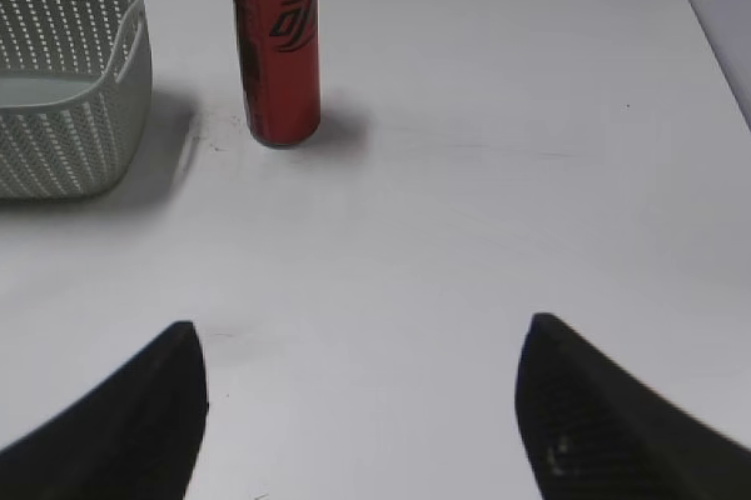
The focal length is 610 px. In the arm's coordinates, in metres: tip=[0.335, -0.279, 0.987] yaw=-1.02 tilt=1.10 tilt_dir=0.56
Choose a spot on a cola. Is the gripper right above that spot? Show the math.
Cola: pixel (273, 50)
Where the gripper would land: below the picture
Offset right in the picture ≈ -0.056 m
Offset up in the picture ≈ 0.283 m
Picture right, in the arm's axes = (cos(yaw), sin(yaw)) = (cos(-1.02), sin(-1.02)) = (0.523, -0.852)
Picture up, in the arm's axes = (-sin(yaw), cos(yaw)) = (0.852, 0.523)
Move = offset right × picture right + offset up × picture up = -0.056 × (0.523, -0.852) + 0.283 × (0.852, 0.523) = (0.212, 0.196) m
Goal = tip + move = (0.335, -0.279) + (0.212, 0.196) = (0.547, -0.083) m
Length of the move = √(0.212² + 0.196²) = 0.289 m
Lined up (within 0.02 m)? 0.289 ≥ 0.02, so no
